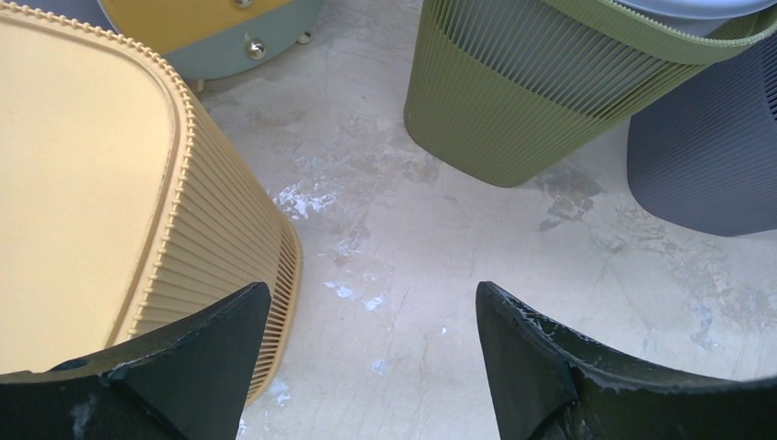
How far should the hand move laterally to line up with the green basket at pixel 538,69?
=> Probably 11.9 cm to the right.
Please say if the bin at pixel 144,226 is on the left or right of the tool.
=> Going by the photo, left.
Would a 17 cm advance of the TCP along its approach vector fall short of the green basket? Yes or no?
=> yes
